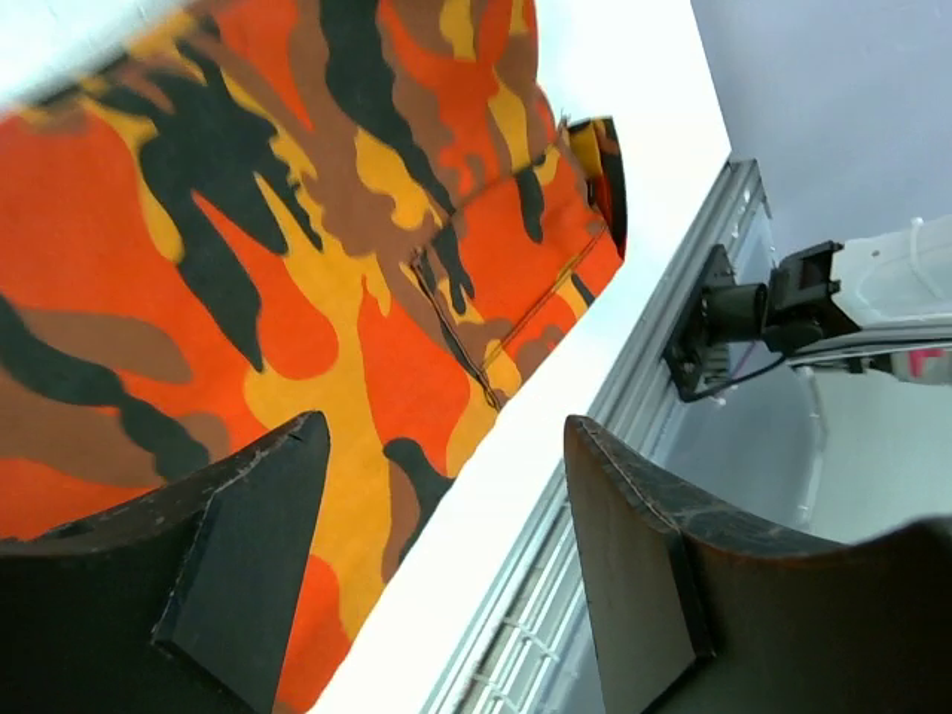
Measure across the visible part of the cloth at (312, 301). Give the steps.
Actual size ~ 22.7 cm
Edges: (30, 104), (490, 425)
Size in pixels = sqrt((490 - 30)**2 + (425 - 104)**2) = 561 px
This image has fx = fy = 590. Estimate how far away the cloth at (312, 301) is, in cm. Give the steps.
Distance = focal length * actual size / size in pixels = 590 * 22.7 / 561 = 23.9 cm
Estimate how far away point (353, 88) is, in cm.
27.0
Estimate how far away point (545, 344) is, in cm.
34.8
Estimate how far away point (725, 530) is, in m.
0.076
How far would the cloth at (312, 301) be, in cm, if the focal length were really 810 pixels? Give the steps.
Distance = focal length * actual size / size in pixels = 810 * 22.7 / 561 = 32.8 cm
